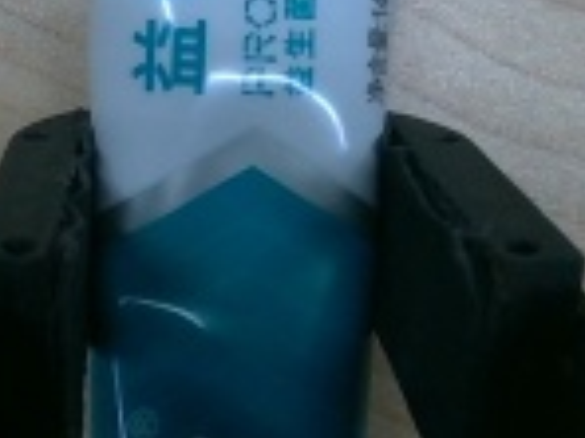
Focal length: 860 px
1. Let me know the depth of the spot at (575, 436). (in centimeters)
About 7.5 centimeters.
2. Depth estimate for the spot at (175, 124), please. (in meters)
It's roughly 0.078 meters from the lens.
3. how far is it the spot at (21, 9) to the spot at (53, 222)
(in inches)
Just about 1.8 inches.
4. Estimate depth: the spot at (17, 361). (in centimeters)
Somewhere near 6.9 centimeters.
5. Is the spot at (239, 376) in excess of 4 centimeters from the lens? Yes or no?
Yes
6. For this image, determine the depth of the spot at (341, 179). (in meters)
0.083 meters, roughly.
